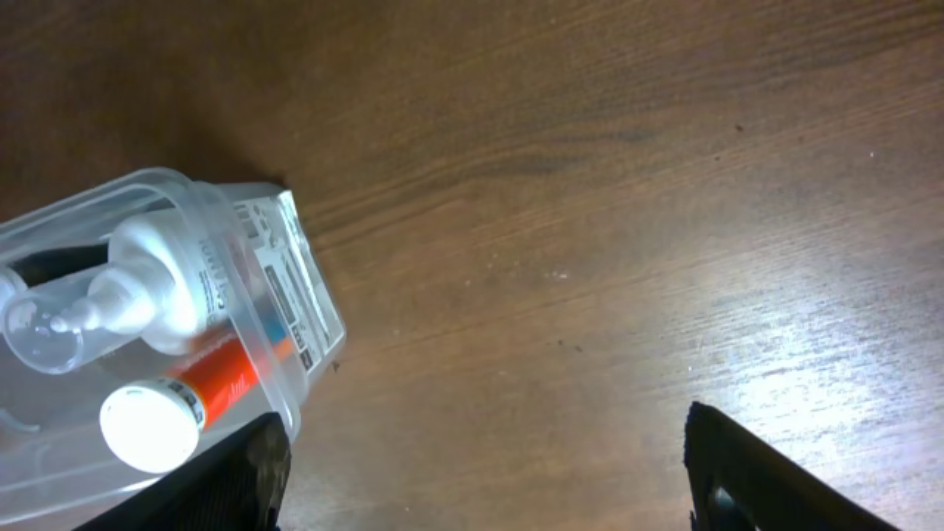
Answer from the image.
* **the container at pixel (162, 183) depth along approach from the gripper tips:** 108 millimeters
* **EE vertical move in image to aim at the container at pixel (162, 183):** up
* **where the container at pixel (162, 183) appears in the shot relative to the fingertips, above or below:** above
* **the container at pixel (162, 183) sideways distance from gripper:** 119 millimeters left
